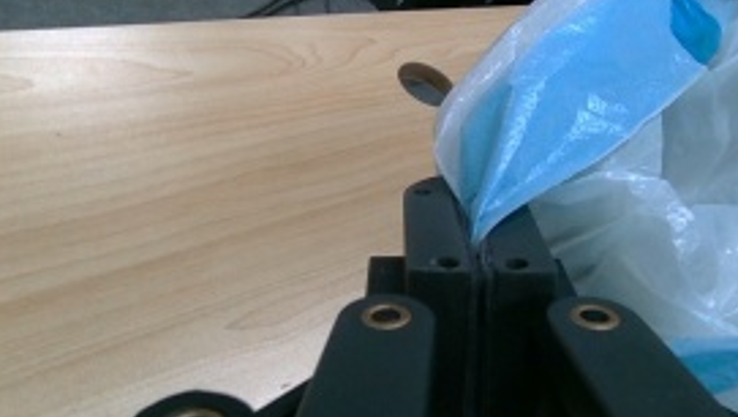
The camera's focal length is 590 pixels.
farther target (the surface at 595,102, the surface at 431,39) = surface at 431,39
the surface at 428,164 z distance from camera (cm) = 40.2
measured depth of the surface at 488,331 (cm) = 8.4
the surface at 605,115 camera depth (cm) = 11.4
viewer distance to the surface at 567,151 (cm) = 10.8
depth reading for the surface at 635,358 (cm) = 6.3
